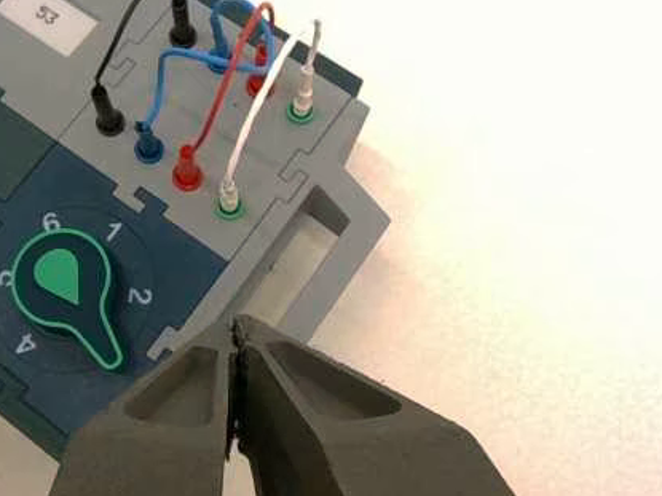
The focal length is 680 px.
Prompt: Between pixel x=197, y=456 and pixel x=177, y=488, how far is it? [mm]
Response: 6

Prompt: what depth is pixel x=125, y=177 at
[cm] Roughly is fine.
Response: 30

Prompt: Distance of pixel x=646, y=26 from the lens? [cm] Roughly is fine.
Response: 44

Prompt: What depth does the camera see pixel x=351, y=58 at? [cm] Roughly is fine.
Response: 41

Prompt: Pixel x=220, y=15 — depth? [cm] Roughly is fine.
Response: 33

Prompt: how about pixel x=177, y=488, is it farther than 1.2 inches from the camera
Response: yes

